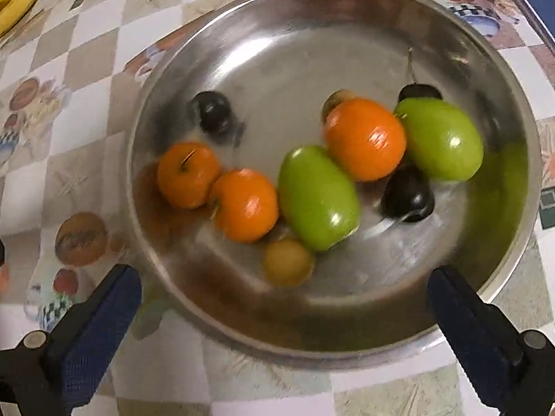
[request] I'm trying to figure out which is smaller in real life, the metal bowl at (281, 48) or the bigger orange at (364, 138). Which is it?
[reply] The bigger orange.
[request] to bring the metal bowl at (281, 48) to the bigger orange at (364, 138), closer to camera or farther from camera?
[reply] Closer.
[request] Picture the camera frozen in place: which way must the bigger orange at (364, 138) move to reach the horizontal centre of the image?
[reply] Left.
